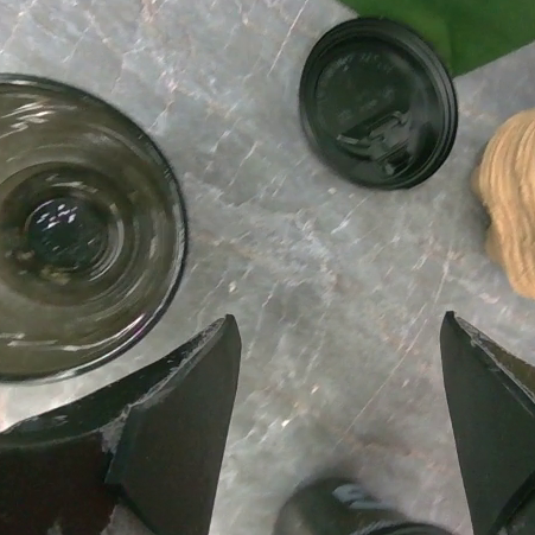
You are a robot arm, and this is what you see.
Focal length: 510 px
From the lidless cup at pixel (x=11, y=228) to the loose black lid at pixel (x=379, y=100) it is 7.5 inches.
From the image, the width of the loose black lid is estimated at 3.5 inches.
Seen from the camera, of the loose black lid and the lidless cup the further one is the loose black lid.
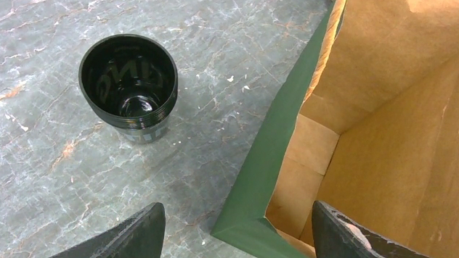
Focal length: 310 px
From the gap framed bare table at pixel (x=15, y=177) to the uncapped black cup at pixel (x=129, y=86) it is 6.7 inches.
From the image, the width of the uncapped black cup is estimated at 3.7 inches.
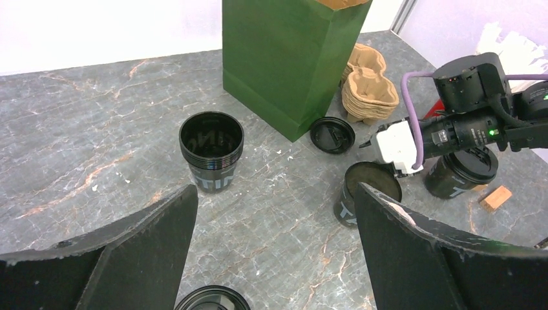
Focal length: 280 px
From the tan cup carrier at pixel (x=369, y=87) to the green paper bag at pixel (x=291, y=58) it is 10.1 inches.
